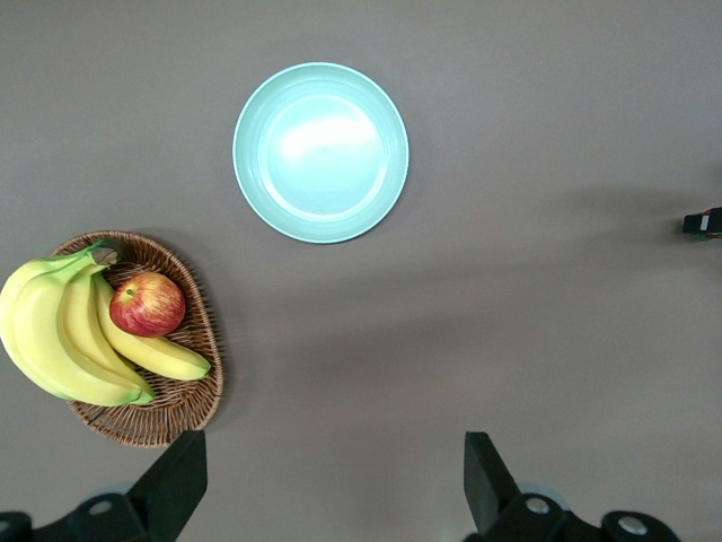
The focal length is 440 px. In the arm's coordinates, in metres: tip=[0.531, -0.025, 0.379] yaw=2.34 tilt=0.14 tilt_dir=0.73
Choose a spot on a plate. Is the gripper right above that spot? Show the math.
Plate: pixel (319, 138)
Spot straight below the gripper: (357, 256)
Gap right in the image ≈ -0.039 m
Gap up in the image ≈ 0.139 m
Image right, in the arm's axes = (cos(yaw), sin(yaw)) = (cos(2.34), sin(2.34)) = (-0.696, 0.718)
Image up, in the arm's axes = (-sin(yaw), cos(yaw)) = (-0.718, -0.696)
Move = gap right * image right + gap up * image up = -0.039 * (-0.696, 0.718) + 0.139 * (-0.718, -0.696) = (-0.073, -0.125) m
Goal = tip + move = (0.531, -0.025) + (-0.073, -0.125) = (0.458, -0.150) m
Length of the move = sqrt((-0.073)^2 + (-0.125)^2) = 0.145 m
Lined up (within 0.02 m)? 0.145 >= 0.02, so no
